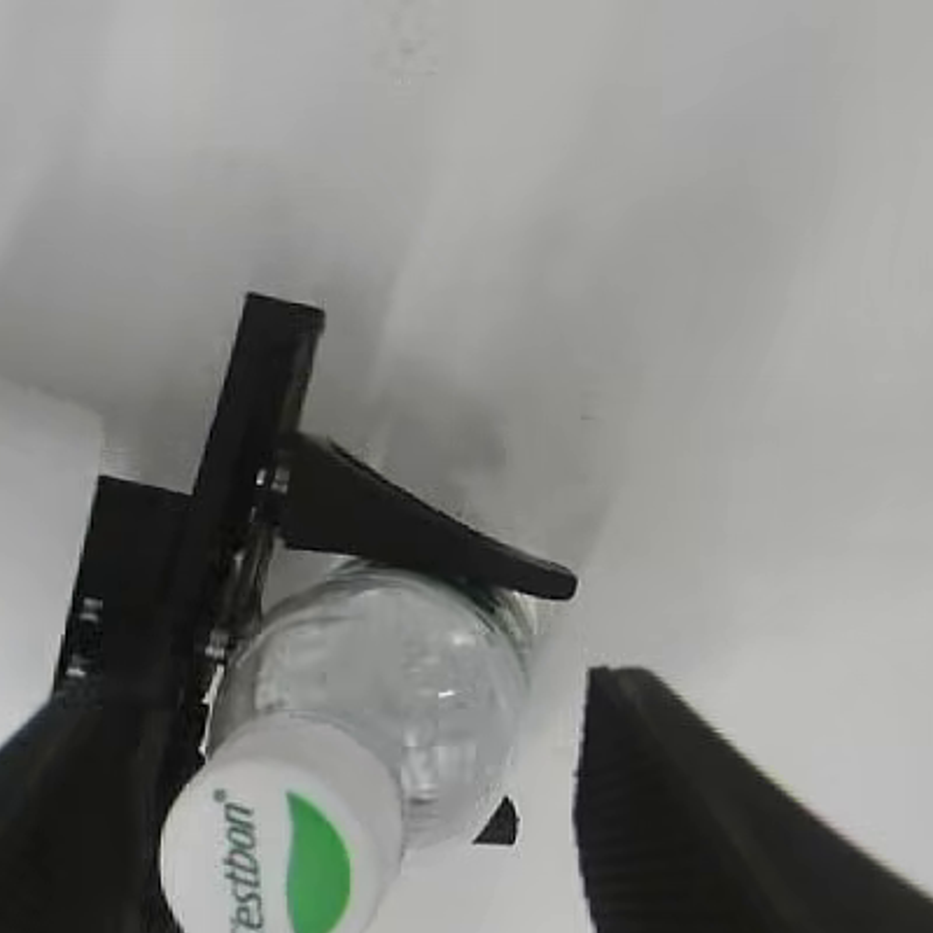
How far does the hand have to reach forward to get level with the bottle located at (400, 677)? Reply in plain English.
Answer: Looking down the gripper's axis, the fingertips are behind the bottle by 76 millimeters.
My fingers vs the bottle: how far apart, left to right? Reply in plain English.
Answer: Seen from the wrist camera, the bottle is offset from the fingertips by 9 millimeters to the right.
